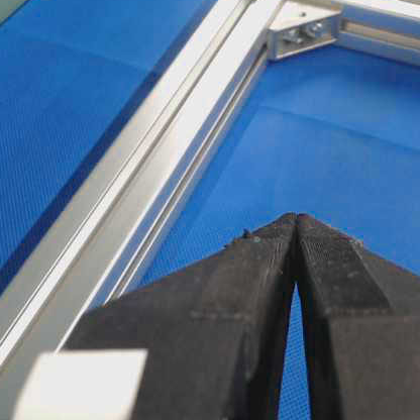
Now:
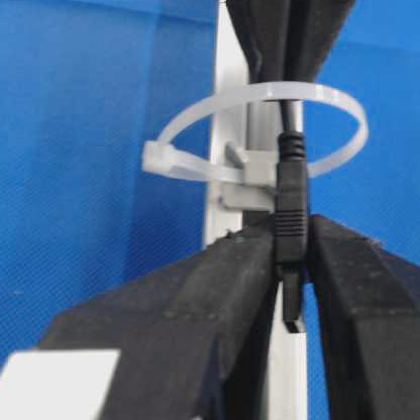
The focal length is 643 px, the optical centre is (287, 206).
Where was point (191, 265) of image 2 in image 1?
on the gripper
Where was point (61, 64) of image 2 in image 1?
out of view
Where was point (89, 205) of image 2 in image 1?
out of view
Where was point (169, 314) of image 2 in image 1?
on the gripper
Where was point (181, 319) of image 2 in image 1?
on the gripper
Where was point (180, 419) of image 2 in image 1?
on the gripper
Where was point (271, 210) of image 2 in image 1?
out of view
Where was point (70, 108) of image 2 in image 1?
out of view
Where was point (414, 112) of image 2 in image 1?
out of view
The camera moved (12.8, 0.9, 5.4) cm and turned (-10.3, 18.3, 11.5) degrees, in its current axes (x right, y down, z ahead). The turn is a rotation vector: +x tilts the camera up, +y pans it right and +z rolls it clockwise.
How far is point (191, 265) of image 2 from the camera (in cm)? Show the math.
In image 1: it moves with the camera, so can't triangulate
Estimated depth ≈ 10.2 cm
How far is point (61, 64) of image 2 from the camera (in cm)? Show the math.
In image 1: out of view, so can't triangulate
Estimated depth ≈ 23.6 cm
